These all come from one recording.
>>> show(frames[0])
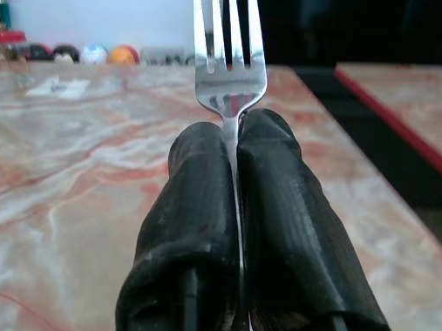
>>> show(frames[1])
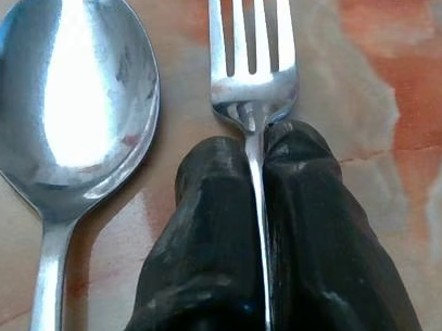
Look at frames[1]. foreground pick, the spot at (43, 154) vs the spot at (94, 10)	the spot at (43, 154)
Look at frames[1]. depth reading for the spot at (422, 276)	0.10 m
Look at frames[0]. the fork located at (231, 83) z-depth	0.11 m
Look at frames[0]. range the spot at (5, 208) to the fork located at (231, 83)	0.28 m
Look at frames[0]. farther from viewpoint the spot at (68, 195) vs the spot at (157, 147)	the spot at (157, 147)
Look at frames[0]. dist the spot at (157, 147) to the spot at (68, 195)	0.13 m
